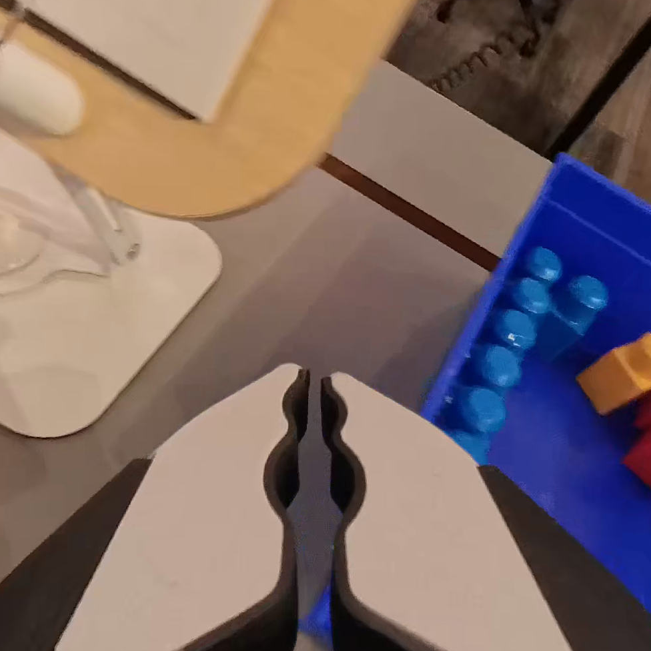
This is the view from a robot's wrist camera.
Of the yellow block located at <632, 371> and the long blue block located at <504, 355>, which one is farther from the camera? Answer in a sentence.

The yellow block is farther.

Which has the larger distance to the camera, the wooden book stand located at <296, 79> or the point at <260, 241>? Answer in a sentence.

The farther one is the point at <260, 241>.

the depth at the point at <203, 337>? Answer in a sentence.

It's roughly 0.317 m from the lens.

Tell me the distance between the camera and the point at <257, 578>. Tell me briefly.

Somewhere near 0.070 m.

From the camera's point of view, is the point at <159, 15> or the point at <423, 265> farther away? Answer in a sentence.

That's the point at <423, 265>.

What distance is there between the yellow block located at <632, 371> and the wooden book stand located at <296, 79>? Tell me briefly.

0.299 m

Tell me if the point at <419, 245> is farther away than the point at <262, 591>. (yes/no)

yes

What's the 3D distance the long blue block located at <504, 355> to the point at <159, 15>? Tell me briefly.

~0.222 m

